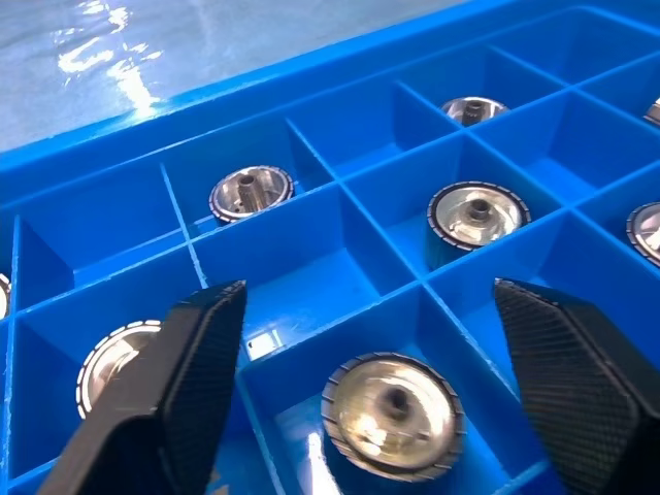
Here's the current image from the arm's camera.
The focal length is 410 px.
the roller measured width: 3.8 cm
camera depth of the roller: 10.9 cm
